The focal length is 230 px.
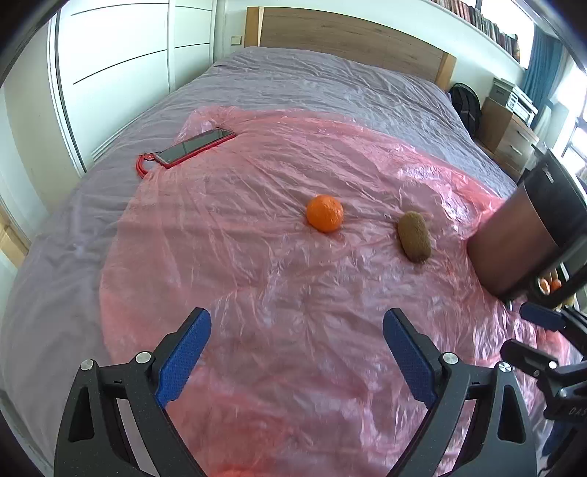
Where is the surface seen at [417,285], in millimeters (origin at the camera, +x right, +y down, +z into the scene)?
(145, 43, 235)

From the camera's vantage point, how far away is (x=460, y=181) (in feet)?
1.192

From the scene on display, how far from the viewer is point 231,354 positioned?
173 millimetres

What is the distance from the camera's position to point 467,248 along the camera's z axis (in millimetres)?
295

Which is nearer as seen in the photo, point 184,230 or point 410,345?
point 410,345

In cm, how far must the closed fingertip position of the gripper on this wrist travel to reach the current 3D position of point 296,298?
7.9

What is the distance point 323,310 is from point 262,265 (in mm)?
75

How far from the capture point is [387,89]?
2.902 ft

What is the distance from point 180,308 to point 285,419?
13.6 cm

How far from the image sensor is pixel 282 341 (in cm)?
18.1

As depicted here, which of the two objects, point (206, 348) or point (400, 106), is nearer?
point (206, 348)

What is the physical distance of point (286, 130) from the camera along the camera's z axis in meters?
0.380

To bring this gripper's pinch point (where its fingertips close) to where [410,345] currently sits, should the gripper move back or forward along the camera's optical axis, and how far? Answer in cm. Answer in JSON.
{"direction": "back", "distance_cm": 5.3}

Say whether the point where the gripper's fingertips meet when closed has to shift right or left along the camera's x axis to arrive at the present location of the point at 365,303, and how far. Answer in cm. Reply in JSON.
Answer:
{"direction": "right", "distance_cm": 7.1}

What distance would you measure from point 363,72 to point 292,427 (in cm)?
141.9

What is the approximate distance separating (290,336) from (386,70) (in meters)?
1.489

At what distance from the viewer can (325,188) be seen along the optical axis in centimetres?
29.9

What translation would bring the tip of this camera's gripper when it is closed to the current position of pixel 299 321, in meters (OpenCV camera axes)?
(0.005, 0.030, 0.064)

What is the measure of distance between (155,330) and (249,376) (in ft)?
0.317

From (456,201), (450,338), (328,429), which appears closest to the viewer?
(328,429)

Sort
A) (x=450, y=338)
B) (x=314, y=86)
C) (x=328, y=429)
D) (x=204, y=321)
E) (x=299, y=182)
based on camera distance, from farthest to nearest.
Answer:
(x=314, y=86), (x=299, y=182), (x=450, y=338), (x=328, y=429), (x=204, y=321)

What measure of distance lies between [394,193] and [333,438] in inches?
12.54

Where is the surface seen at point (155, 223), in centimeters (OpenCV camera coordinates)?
(-16.8, -3.0, 23.5)

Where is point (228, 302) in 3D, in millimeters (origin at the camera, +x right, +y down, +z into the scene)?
(-62, 51, 201)

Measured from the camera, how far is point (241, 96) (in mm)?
542

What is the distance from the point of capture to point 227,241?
0.234 metres

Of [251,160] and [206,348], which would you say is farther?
[251,160]
